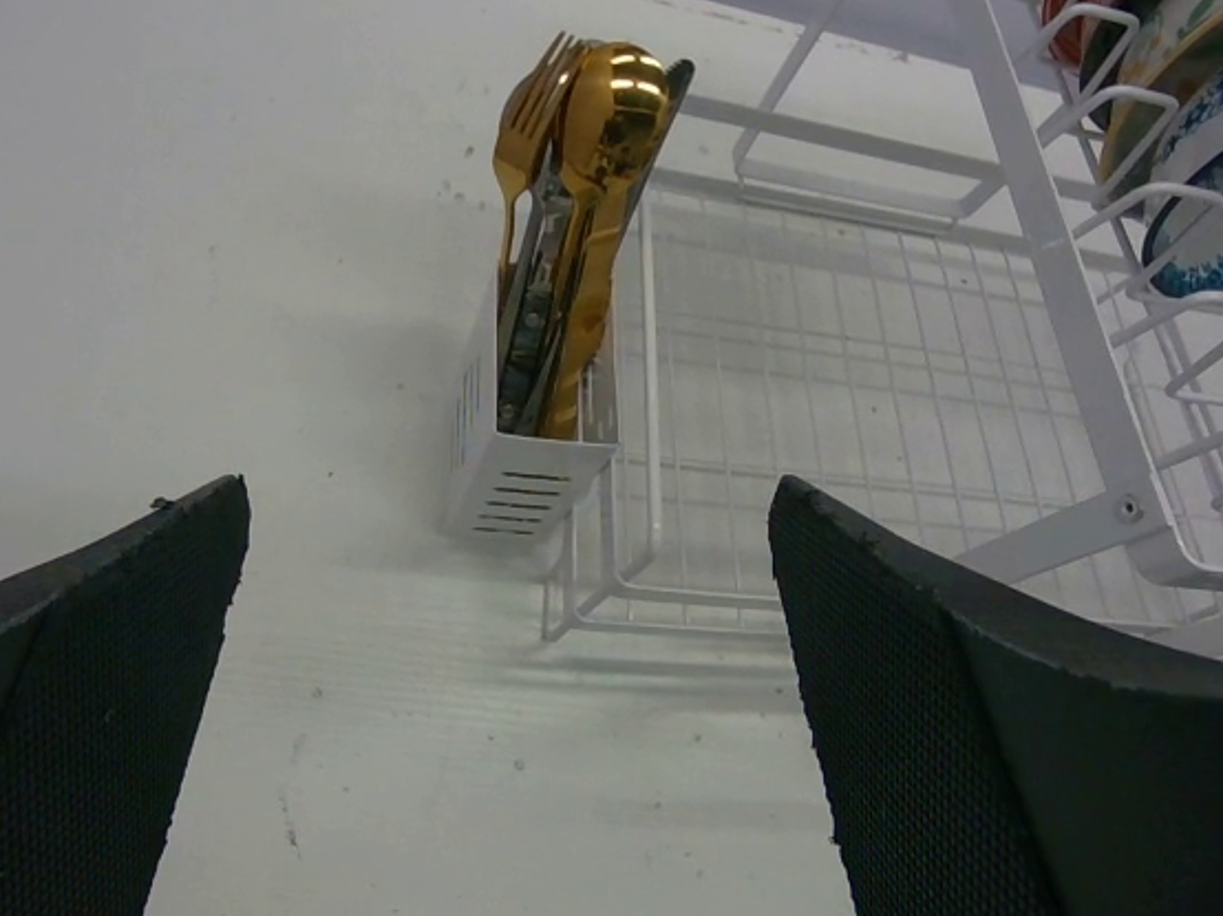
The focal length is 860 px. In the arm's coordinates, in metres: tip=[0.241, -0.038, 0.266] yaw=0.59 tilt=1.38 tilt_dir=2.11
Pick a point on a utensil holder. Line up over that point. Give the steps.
Utensil holder: pixel (515, 486)
Spot straight below the gripper: (371, 752)
Error right in the image ≈ 0.044 m
Error up in the image ≈ 0.094 m
Image right, in the arm's axes = (cos(yaw), sin(yaw)) = (cos(0.59), sin(0.59)) = (0.831, 0.556)
Image up, in the arm's axes = (-sin(yaw), cos(yaw)) = (-0.556, 0.831)
Move = error right × image right + error up × image up = 0.044 × (0.831, 0.556) + 0.094 × (-0.556, 0.831) = (-0.016, 0.103) m
Target = tip + move = (0.241, -0.038) + (-0.016, 0.103) = (0.225, 0.065) m
Length of the move = √((-0.016)² + 0.103²) = 0.104 m
Already lined up (within 0.02 m)? 0.104 ≥ 0.02, so no
